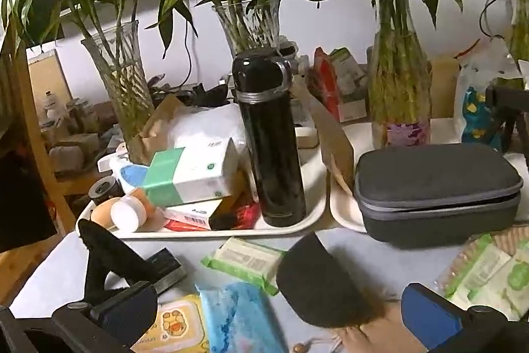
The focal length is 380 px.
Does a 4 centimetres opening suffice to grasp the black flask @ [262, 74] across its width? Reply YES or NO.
NO

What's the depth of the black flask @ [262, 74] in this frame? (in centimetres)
Estimated at 40.7 centimetres.

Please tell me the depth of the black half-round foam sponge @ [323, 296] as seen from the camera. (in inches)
14.2 inches, roughly.

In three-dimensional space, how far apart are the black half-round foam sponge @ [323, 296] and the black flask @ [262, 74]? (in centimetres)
Close to 24.8 centimetres.

